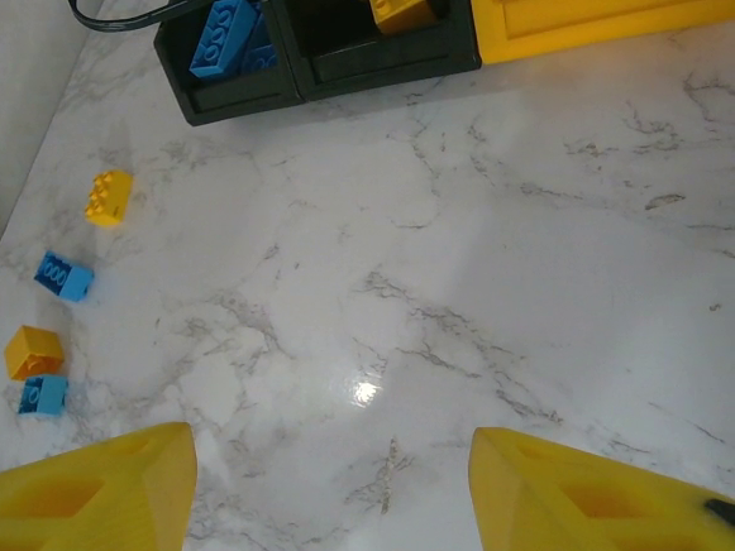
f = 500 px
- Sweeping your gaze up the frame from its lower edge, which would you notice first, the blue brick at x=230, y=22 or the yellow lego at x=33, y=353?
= the yellow lego
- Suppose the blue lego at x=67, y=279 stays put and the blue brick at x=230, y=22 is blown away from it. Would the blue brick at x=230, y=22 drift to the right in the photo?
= yes
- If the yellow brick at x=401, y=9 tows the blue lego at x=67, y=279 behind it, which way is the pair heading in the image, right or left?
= right
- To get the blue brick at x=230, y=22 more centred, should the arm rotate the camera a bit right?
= no
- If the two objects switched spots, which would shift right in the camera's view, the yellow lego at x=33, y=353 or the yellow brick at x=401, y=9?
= the yellow lego
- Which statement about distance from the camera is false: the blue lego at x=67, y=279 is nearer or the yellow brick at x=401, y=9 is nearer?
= the blue lego is nearer
